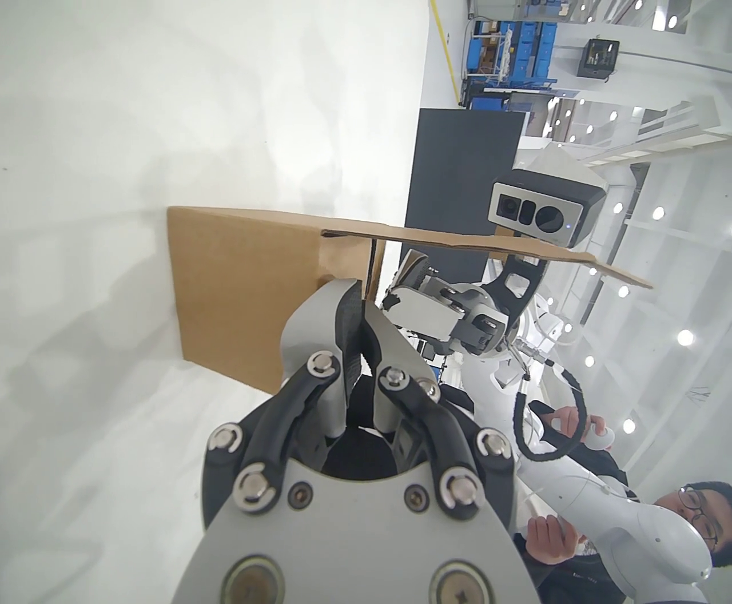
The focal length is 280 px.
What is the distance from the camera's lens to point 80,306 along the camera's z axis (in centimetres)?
10.0

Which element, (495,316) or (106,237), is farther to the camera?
(495,316)

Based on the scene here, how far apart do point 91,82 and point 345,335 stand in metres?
0.128

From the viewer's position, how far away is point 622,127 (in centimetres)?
625.9

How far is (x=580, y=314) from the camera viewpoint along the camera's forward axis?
6588 mm

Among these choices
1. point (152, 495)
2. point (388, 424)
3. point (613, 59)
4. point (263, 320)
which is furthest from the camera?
point (613, 59)

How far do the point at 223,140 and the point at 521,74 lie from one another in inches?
324.60

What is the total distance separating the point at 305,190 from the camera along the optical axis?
222 millimetres

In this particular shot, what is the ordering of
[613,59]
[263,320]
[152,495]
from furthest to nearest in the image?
1. [613,59]
2. [152,495]
3. [263,320]

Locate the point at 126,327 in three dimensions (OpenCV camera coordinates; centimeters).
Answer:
(-10.4, 1.0, 11.8)

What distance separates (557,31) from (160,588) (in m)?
8.900

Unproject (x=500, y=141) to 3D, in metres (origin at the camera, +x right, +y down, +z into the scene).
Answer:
(0.481, -0.552, 0.890)

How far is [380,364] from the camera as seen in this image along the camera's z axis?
0.305ft

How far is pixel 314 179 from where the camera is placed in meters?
0.230

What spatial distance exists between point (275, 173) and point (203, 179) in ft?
0.196

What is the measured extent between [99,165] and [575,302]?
8.485 meters

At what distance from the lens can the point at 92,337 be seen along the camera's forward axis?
0.106 meters

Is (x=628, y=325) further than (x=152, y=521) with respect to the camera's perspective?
Yes

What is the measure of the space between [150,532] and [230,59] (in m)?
0.268

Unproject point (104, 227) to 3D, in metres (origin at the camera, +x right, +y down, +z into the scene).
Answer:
(-0.099, -0.031, 0.102)

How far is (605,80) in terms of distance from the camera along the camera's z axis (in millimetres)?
5437

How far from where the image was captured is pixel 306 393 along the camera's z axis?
0.075 meters

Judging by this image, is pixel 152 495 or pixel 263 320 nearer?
pixel 263 320
